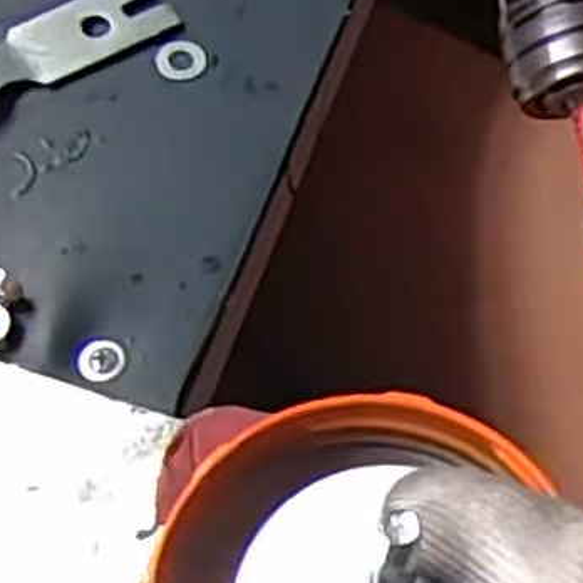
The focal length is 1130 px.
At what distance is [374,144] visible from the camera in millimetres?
356

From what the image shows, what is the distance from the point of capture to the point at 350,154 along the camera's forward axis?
1.175ft

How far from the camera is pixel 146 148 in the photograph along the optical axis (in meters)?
0.267

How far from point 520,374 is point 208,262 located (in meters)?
0.167

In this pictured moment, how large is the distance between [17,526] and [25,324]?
0.046 metres

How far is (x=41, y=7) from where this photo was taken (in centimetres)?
28.5

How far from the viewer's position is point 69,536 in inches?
8.31

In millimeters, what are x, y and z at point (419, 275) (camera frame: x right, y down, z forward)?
(43, -5, 378)

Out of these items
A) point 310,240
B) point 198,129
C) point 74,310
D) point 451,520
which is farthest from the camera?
point 310,240

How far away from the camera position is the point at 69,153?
0.868 ft

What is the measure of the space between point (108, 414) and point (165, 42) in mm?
101

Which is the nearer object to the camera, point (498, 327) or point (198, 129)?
point (198, 129)

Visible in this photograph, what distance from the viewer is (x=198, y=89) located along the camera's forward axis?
27.5cm

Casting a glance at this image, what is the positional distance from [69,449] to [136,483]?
0.015 metres

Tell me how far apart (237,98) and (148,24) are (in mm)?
30

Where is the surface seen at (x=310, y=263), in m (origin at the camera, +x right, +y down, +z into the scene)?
(0.006, -0.009, 0.379)

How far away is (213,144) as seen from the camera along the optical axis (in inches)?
10.54

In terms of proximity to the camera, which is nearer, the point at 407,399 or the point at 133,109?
the point at 407,399

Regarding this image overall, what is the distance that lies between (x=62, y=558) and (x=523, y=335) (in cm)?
21.2

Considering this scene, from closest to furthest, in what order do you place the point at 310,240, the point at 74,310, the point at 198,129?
1. the point at 74,310
2. the point at 198,129
3. the point at 310,240

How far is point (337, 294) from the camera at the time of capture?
0.381m

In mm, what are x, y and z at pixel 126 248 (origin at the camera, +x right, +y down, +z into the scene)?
(-36, -9, 250)

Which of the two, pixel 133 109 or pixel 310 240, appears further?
pixel 310 240
